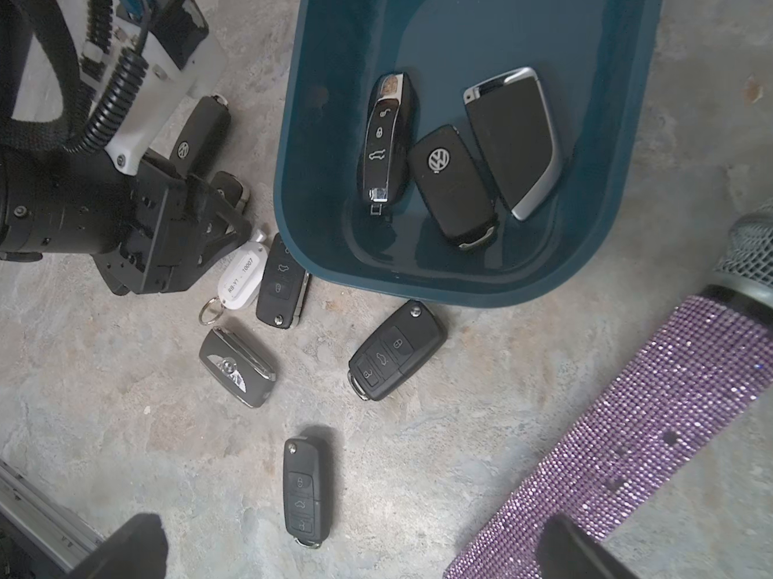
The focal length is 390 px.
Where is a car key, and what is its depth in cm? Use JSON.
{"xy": [408, 337], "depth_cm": 23.9}
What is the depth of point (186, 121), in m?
0.357
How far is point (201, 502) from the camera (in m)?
0.327
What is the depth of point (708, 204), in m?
0.192
